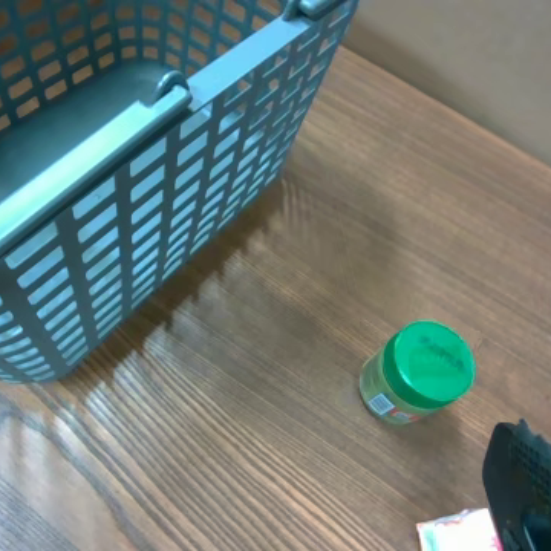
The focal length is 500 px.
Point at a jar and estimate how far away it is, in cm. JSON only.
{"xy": [418, 374], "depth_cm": 37.4}
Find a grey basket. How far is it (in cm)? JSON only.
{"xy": [11, 147], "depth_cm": 50.7}
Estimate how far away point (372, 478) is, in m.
0.415
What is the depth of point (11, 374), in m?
0.352
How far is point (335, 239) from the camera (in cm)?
52.9
